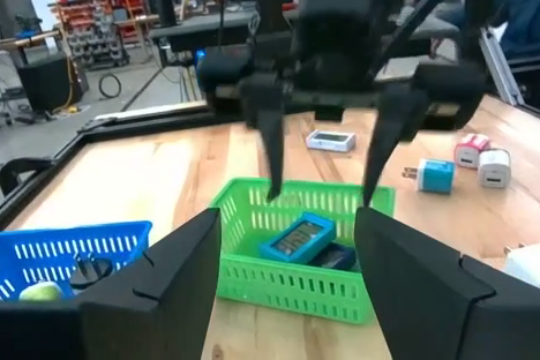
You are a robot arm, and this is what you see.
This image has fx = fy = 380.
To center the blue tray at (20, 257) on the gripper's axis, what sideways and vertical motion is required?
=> left: 22.1 cm; down: 14.3 cm
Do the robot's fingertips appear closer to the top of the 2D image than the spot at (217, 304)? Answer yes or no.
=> yes
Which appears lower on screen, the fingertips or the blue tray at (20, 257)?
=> the blue tray at (20, 257)
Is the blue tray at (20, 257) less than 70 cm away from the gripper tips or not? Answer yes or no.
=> yes
